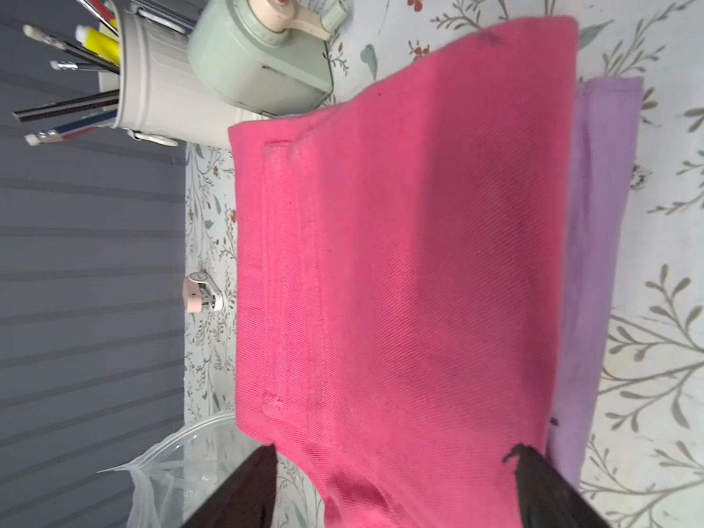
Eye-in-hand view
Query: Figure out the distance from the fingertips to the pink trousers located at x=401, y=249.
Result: approx. 8.6 cm
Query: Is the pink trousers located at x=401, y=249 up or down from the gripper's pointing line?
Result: up
